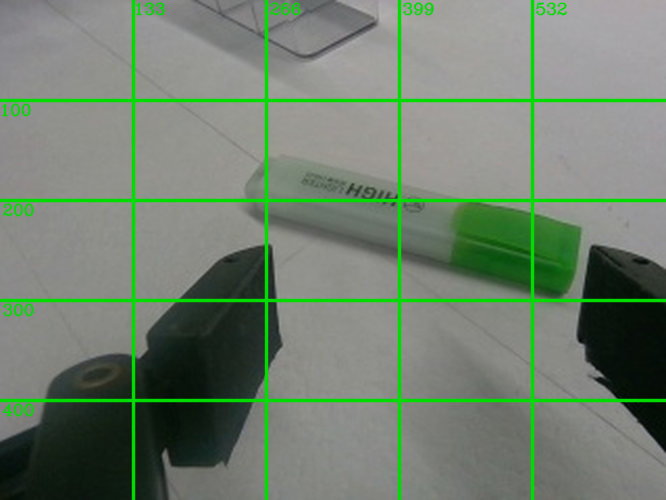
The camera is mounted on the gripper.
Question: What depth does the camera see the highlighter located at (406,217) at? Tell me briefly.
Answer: 0.154 m or so.

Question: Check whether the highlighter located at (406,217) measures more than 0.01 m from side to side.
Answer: yes

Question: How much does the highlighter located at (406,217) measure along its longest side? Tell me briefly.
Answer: 0.117 m or so.

